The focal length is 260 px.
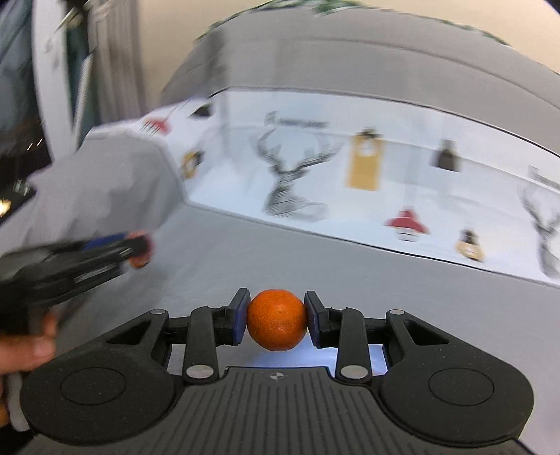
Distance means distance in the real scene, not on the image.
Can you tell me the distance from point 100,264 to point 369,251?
0.377 metres

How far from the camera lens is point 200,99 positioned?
61.6 centimetres

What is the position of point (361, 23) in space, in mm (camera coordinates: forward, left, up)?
(412, -182, 454)

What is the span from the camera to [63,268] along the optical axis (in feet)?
0.402

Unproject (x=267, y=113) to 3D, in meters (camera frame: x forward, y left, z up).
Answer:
(0.531, 0.022, 0.263)

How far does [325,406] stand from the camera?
44mm

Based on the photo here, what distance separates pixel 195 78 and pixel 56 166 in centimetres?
49.6

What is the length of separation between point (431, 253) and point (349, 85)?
366 millimetres

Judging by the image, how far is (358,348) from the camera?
2.80 inches

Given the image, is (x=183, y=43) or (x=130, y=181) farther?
(x=183, y=43)

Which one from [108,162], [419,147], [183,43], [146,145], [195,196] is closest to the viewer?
[108,162]

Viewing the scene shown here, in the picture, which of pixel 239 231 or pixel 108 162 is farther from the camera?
pixel 239 231

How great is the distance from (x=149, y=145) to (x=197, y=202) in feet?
0.511

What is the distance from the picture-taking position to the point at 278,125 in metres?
0.534

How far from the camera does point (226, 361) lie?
26.7 cm

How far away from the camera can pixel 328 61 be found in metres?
0.463

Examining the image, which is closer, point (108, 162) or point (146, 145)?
point (108, 162)

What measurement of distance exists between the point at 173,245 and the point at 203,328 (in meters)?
0.373

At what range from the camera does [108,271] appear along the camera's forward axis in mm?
162

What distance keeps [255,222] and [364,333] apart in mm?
405

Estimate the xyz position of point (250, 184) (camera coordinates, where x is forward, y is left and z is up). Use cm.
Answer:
(55.2, 5.6, 10.4)

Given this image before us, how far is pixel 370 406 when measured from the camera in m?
0.043

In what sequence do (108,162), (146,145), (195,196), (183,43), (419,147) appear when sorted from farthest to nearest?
(183,43), (195,196), (419,147), (146,145), (108,162)
